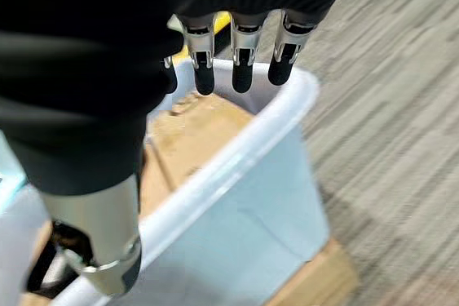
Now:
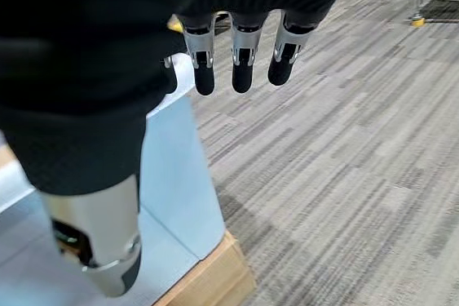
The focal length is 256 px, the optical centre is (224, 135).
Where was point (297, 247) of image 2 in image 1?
[407, 244]
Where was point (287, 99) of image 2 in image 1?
[376, 65]
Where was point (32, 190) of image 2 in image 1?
hidden
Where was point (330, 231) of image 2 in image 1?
[449, 226]
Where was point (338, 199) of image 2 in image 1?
[458, 187]
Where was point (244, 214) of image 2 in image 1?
[335, 205]
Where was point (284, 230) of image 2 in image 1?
[388, 224]
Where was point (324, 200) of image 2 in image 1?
[438, 188]
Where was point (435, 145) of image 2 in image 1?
out of view
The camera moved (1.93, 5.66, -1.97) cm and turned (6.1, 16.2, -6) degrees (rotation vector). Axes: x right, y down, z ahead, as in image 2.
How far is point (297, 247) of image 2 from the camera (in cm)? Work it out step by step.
In image 1: (407, 244)
Lens distortion: small
Corrected for the turn = (407, 244) rotated by (-6.1, -16.2, 6) degrees = (308, 274)
Shift in y = 274 - 247 = 27 px
Pixels from centre = 274 - 135 = 139 px
Depth = (focal length * move down - pixels from centre * move ahead) / shift = (256 * 5.66 - 139 * (-1.97)) / 27 = (1448.96 - (-273.83)) / 27 = 1722.79 / 27 = 63.8 cm
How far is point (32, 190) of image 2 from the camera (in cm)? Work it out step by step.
In image 1: hidden, so can't triangulate
Depth: about 22.5 cm
